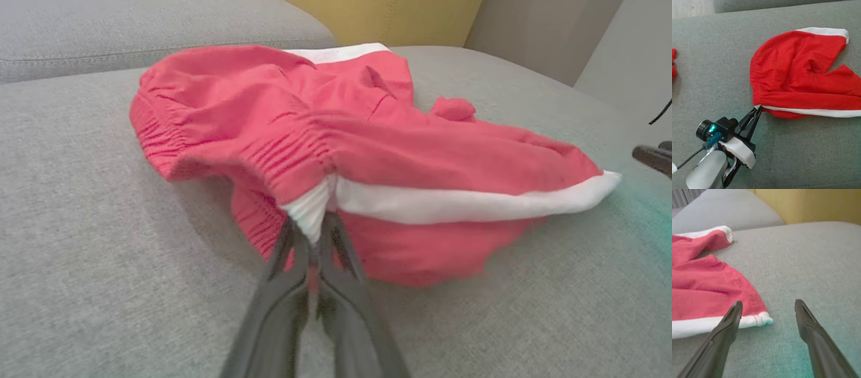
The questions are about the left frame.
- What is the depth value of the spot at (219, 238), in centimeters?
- About 17.1 centimeters.
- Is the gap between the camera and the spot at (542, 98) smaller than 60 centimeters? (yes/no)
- Yes.
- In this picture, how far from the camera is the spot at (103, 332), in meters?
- About 0.127 meters.
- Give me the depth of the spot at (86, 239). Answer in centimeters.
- About 15.5 centimeters.
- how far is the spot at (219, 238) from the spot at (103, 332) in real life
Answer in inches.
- About 2.4 inches.
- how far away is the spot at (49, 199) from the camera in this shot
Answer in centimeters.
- About 16.9 centimeters.
